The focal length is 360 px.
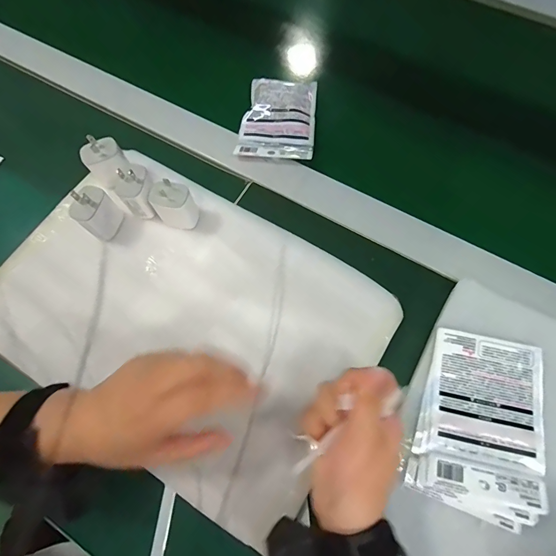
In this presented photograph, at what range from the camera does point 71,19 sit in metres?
0.725

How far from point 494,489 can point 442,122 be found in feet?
1.666

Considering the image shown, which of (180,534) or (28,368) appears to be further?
(28,368)

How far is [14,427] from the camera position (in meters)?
0.261

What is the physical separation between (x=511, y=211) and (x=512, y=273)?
438 mm

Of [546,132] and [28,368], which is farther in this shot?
[546,132]

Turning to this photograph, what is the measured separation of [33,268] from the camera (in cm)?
42.7

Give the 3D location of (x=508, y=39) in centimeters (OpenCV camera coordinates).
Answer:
(32.1, -33.2, 50.7)

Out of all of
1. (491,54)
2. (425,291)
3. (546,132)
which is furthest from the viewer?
(546,132)

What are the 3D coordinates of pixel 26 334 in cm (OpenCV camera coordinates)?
(-28.6, 6.4, 41.4)

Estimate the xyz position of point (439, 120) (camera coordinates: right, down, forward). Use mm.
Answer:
(255, -249, 576)

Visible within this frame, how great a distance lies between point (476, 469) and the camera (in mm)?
319

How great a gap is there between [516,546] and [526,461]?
67 millimetres

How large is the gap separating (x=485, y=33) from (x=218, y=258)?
493 mm

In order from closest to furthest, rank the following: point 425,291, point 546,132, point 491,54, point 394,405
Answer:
point 394,405 < point 425,291 < point 491,54 < point 546,132

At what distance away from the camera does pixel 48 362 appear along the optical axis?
0.415m

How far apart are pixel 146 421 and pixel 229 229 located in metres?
0.232

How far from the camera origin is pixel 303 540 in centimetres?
24.4

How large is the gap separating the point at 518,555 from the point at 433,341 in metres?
0.179

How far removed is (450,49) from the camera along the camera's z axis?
1.751ft

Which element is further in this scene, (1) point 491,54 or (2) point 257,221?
(1) point 491,54

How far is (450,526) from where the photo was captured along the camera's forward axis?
0.309 meters

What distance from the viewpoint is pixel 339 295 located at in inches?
14.59
